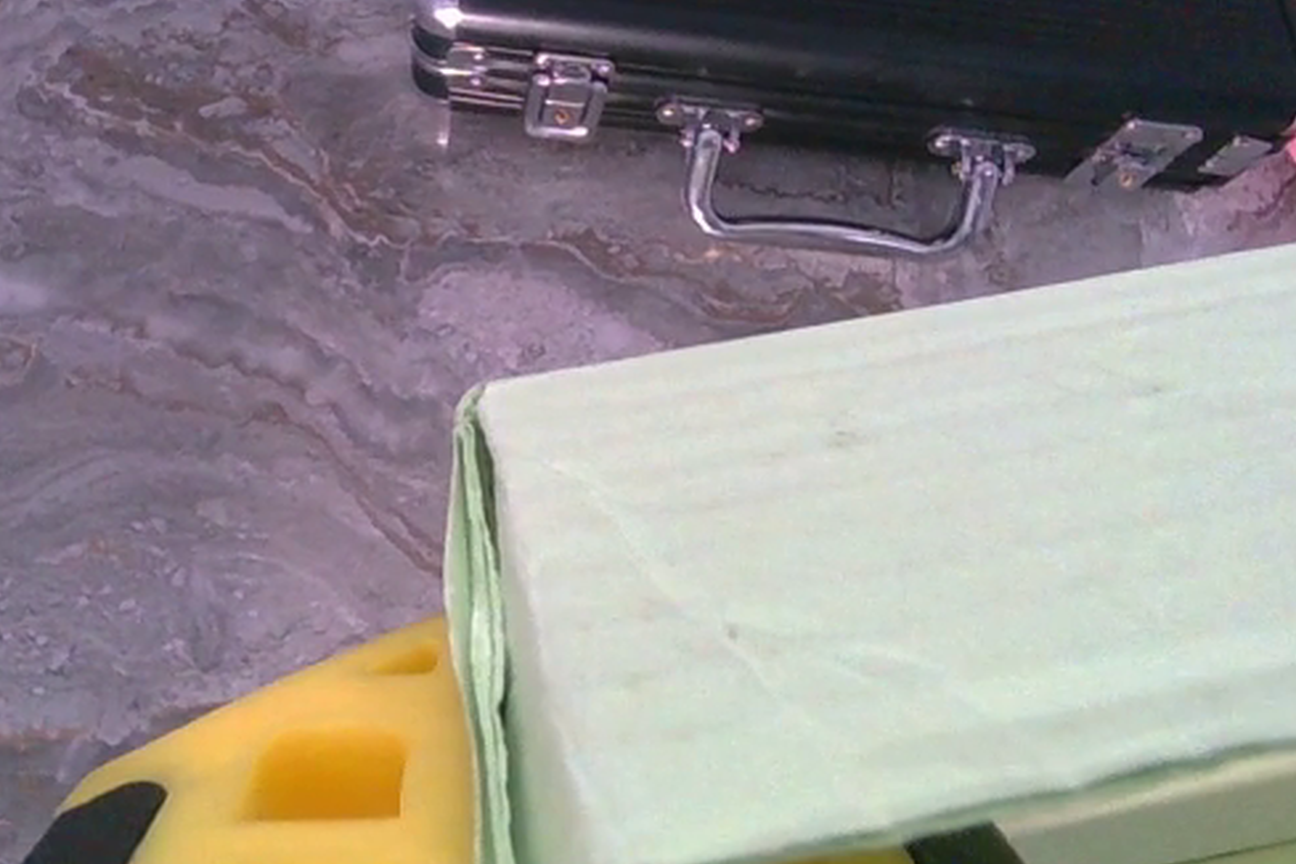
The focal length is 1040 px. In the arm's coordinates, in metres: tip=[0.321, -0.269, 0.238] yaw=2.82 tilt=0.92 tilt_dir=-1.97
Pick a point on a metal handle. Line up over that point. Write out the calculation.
Metal handle: pixel (981, 157)
Going straight down, the gripper lands at: (512, 676)
Error right in the picture: about 0.178 m
Error up in the picture: about 0.188 m
Picture right, in the arm's axes = (cos(yaw), sin(yaw)) = (cos(2.82), sin(2.82)) = (-0.949, 0.316)
Picture up, in the arm's axes = (-sin(yaw), cos(yaw)) = (-0.316, -0.949)
Move = error right * picture right + error up * picture up = 0.178 * (-0.949, 0.316) + 0.188 * (-0.316, -0.949) = (-0.228, -0.122) m
Goal = tip + move = (0.321, -0.269) + (-0.228, -0.122) = (0.093, -0.391) m
Length of the move = sqrt((-0.228)^2 + (-0.122)^2) = 0.259 m
Lined up before the move (within 0.02 m)? 0.259 >= 0.02, so no
